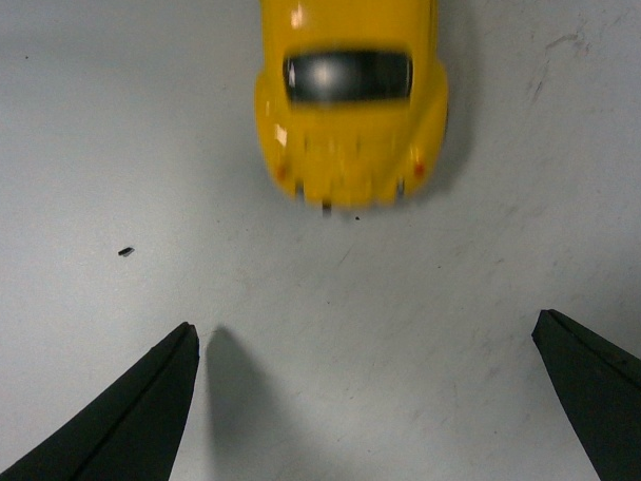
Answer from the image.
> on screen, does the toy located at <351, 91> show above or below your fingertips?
above
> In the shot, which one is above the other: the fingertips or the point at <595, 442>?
the fingertips
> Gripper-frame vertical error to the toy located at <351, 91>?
up by 5.2cm
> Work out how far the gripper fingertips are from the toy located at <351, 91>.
about 5.4cm
